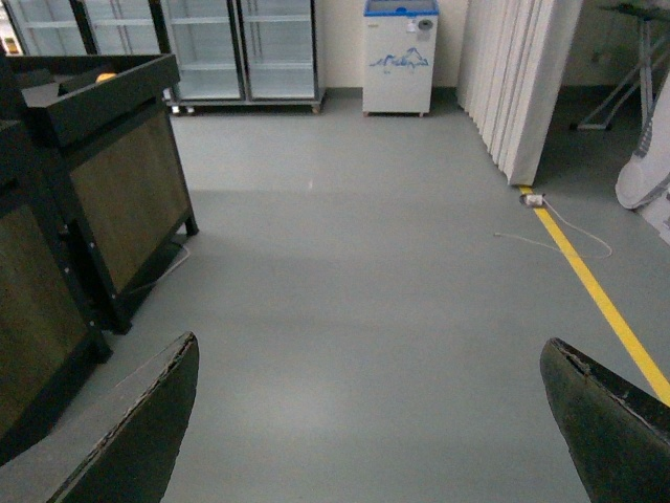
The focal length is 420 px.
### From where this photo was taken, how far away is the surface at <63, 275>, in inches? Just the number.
40.0

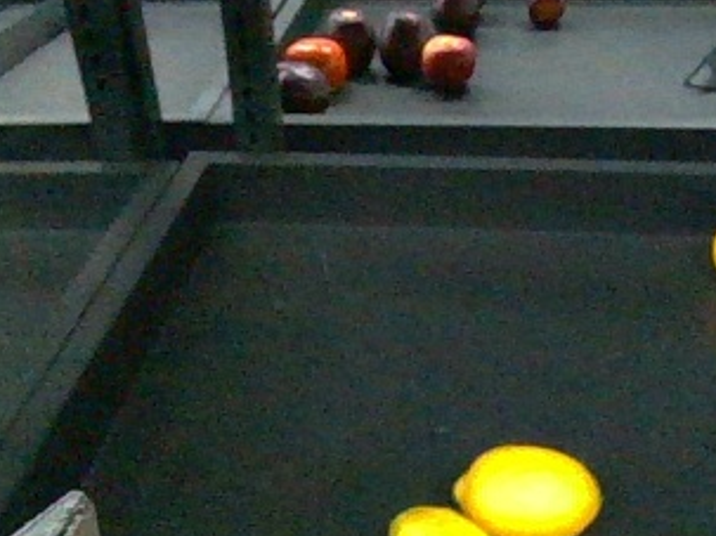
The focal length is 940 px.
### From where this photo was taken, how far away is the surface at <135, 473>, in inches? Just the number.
27.0

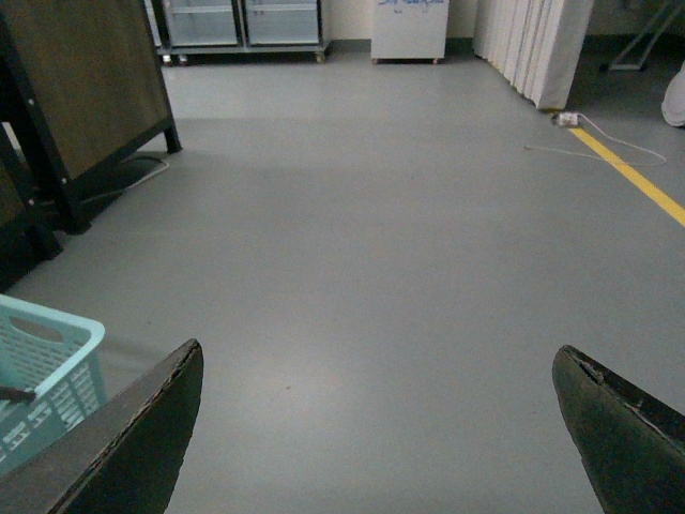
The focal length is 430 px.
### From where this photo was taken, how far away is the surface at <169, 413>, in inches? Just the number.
3.2

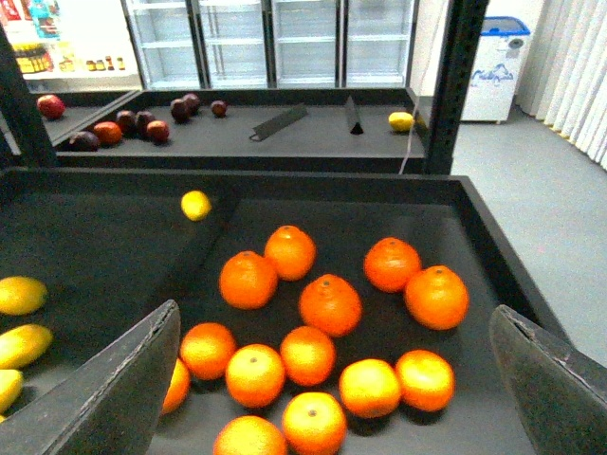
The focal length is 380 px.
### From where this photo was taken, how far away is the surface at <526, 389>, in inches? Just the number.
3.4

